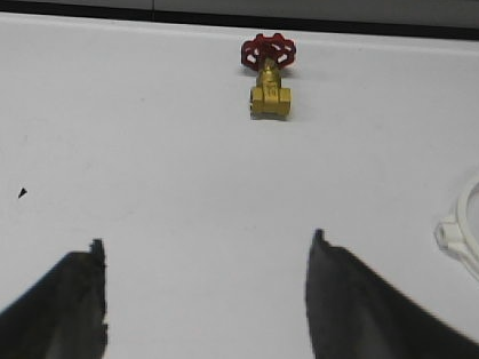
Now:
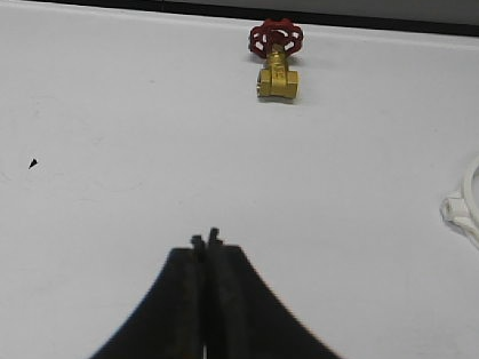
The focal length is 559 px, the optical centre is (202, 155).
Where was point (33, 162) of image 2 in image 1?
[22, 192]
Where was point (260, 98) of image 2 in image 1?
[252, 116]
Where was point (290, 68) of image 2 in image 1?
[283, 82]
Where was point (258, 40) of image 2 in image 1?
[250, 53]
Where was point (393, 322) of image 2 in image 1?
hidden
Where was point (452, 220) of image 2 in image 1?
[446, 245]
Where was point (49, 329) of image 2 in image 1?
out of view
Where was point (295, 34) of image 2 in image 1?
[288, 48]
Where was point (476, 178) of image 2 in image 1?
[472, 199]
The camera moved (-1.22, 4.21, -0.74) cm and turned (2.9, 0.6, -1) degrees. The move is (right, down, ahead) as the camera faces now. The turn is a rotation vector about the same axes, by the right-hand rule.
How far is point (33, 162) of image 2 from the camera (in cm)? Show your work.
In image 1: (22, 192)
Lens distortion: small
Without the rotation = (22, 192) rotated by (-2.9, -0.6, 1) degrees = (14, 217)
Shift in y = 217 - 162 = 55 px
Pixels from centre = 217 - 155 = 62 px
Depth = (focal length × move down - pixels from centre × move ahead) / shift = (559 × 4.21 - 62 × (-0.74)) / 55 = (2353.39 - (-45.88)) / 55 = 2399.27 / 55 = 43.6 cm
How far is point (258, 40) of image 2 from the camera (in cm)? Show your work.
In image 1: (250, 53)
Lens distortion: small
Without the rotation = (250, 53) rotated by (-2.9, -0.6, 1) degrees = (245, 83)
Shift in y = 83 - 40 = 43 px
Pixels from centre = 83 - 155 = -72 px
Depth = (focal length × move down - pixels from centre × move ahead) / shift = (559 × 4.21 - (-72) × (-0.74)) / 43 = (2353.39 - 53.28) / 43 = 2300.11 / 43 = 53.5 cm
